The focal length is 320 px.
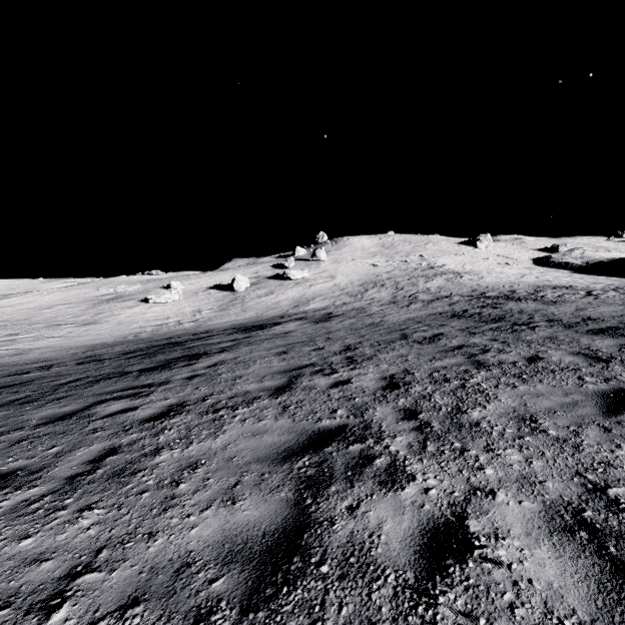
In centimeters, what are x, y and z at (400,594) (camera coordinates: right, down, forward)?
(53, 170, 192)

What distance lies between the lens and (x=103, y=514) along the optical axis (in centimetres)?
296

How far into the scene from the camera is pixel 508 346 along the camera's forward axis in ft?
26.5

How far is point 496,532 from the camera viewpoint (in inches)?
91.3

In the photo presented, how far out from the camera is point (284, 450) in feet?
12.6

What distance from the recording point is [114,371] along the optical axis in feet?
34.0

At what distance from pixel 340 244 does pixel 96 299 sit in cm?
5004

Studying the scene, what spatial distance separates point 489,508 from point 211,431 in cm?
355

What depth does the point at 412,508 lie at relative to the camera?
8.67 ft

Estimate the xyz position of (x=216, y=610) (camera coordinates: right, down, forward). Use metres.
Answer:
(-0.58, 1.81, 1.93)

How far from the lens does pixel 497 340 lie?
8.93 metres

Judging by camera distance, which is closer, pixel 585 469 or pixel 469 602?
pixel 469 602

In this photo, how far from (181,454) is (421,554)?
301 cm

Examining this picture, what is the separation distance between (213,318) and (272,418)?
1091 inches

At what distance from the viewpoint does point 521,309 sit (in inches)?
579

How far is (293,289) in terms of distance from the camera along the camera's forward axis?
39.5 meters

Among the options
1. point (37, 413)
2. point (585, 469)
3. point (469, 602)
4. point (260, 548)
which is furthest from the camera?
point (37, 413)

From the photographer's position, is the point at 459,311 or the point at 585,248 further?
the point at 585,248

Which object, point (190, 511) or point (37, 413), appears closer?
point (190, 511)

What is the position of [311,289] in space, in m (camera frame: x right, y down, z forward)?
(-0.06, -2.69, 38.49)

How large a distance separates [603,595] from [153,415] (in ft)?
19.1

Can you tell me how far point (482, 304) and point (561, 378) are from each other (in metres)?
14.2

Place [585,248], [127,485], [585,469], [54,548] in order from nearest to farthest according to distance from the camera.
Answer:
[54,548], [585,469], [127,485], [585,248]
